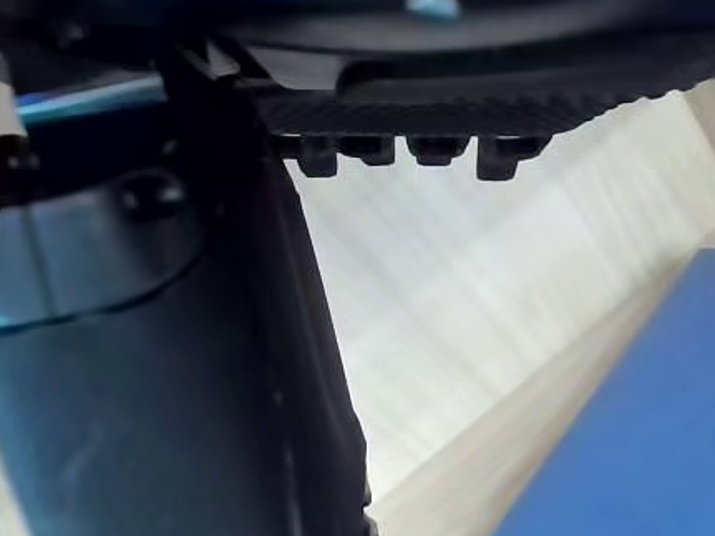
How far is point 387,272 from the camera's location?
0.349m

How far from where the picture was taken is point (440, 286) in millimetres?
363

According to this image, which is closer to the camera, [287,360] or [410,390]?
[287,360]

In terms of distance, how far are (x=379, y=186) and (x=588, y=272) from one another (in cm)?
18.5

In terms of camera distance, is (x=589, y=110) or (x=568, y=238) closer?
(x=589, y=110)

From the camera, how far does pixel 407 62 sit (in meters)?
0.056

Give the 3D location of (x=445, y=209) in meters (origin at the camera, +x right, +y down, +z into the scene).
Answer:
(0.060, -0.040, 0.343)

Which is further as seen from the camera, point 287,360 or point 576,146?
point 576,146

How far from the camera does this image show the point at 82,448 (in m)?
0.053

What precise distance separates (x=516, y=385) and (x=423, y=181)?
190 mm

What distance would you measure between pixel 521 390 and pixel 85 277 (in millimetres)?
404

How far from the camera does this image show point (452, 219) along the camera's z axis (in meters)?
0.347

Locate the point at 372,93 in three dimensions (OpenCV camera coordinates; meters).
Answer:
(0.002, -0.022, 0.062)

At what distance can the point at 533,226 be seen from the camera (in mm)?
365

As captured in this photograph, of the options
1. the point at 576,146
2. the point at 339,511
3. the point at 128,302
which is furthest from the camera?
the point at 576,146

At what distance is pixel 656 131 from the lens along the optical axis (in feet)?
1.182

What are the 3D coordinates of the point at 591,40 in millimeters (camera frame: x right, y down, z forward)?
(25, -24, 53)

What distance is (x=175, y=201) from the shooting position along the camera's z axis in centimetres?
4.8

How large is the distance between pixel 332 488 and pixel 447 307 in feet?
1.015

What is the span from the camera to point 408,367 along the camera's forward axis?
1.242ft

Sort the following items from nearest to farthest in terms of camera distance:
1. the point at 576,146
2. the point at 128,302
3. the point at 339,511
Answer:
the point at 128,302 < the point at 339,511 < the point at 576,146

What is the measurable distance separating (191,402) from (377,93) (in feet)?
0.137

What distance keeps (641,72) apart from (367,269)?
11.42 inches
